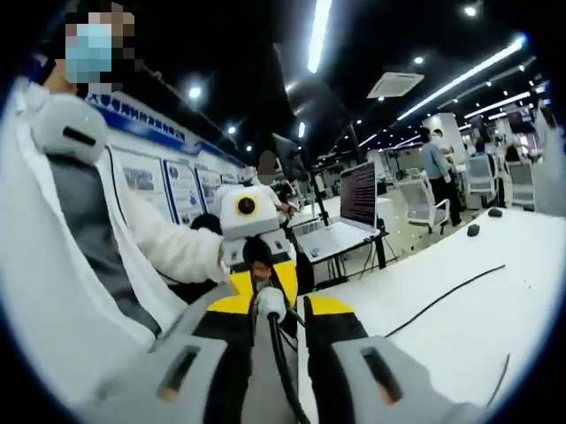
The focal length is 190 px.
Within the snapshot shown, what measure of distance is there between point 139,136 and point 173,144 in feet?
2.24

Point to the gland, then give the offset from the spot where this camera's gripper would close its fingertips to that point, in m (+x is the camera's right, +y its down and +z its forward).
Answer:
(270, 303), offset (-0.014, 0.005, 0.000)

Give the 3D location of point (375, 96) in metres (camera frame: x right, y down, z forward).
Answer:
(1.812, -2.293, 2.816)

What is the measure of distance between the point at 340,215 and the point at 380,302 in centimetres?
53.3

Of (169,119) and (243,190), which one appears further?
(169,119)

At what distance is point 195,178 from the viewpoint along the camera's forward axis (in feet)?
8.46

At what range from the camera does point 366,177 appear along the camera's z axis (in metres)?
0.61

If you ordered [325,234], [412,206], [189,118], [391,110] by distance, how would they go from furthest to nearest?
[391,110], [189,118], [412,206], [325,234]

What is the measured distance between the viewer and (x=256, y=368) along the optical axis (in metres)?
0.25

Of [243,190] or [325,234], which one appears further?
[325,234]

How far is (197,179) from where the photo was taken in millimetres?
2624

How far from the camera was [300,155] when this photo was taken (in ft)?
6.09

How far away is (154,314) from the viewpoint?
0.615 feet

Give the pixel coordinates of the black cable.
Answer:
(285, 366)

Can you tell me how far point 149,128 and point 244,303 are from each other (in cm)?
247.0

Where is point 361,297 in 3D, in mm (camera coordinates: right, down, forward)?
(236, 257, 490)

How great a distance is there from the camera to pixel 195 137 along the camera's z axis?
114.48 inches

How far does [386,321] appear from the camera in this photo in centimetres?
34.7

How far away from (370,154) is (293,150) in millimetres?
4686
